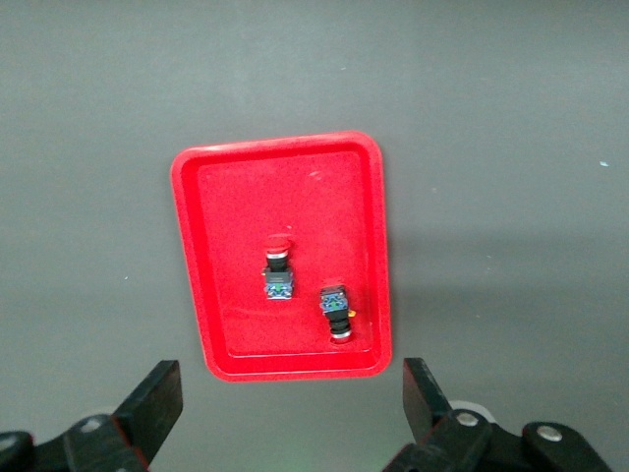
[request] I need the width of the red tray located at (311,191). Tell me briefly.
[reply] 26.8 centimetres, roughly.
[request] How far away does the red tray located at (311,191) sit from the point where this was shot? Tell me briefly.
[reply] Around 50.2 centimetres.
